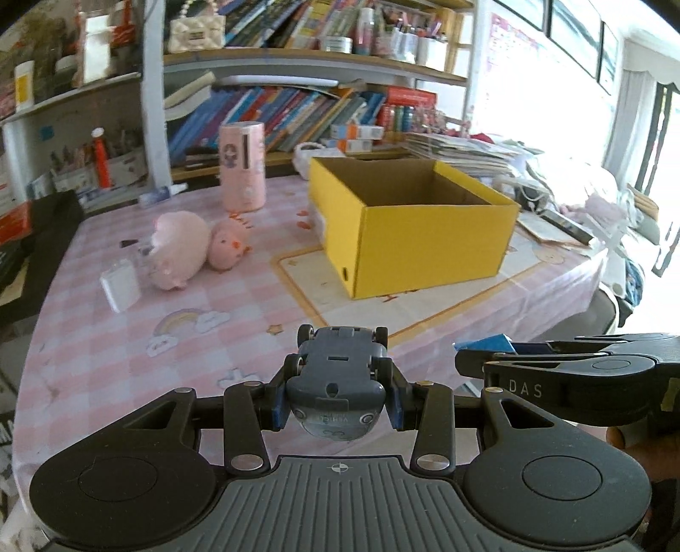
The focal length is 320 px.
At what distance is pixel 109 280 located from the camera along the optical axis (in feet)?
0.976

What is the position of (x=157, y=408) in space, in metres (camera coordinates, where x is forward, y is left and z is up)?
(0.078, 0.054, -0.034)

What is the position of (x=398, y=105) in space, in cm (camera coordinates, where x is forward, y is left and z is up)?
(89.7, -18.4, 61.1)

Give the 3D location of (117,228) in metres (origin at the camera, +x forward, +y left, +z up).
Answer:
(0.502, 0.440, 0.127)

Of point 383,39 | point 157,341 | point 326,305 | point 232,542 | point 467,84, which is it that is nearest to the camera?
point 232,542

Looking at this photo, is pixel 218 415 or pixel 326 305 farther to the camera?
pixel 326 305

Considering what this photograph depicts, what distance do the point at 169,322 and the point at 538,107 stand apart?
85.43 inches

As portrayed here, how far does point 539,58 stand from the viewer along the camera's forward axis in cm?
122.4

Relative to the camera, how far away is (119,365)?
0.264 m

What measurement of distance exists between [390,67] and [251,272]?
757 millimetres

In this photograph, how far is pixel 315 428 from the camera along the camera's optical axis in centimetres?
11.2

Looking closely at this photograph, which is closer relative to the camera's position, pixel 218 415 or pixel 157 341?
pixel 218 415

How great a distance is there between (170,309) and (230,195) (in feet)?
0.942

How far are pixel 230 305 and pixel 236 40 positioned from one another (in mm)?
657

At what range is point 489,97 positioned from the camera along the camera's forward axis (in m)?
1.264

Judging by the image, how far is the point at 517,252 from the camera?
52.7cm

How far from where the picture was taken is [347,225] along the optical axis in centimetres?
35.6

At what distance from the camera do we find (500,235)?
1.306 ft

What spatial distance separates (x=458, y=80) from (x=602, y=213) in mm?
873

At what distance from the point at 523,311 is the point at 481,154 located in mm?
525

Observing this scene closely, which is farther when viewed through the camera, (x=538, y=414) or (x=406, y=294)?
(x=406, y=294)

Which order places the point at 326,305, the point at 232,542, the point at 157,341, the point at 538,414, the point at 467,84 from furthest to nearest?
the point at 467,84, the point at 326,305, the point at 157,341, the point at 538,414, the point at 232,542

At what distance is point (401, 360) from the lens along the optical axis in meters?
0.319
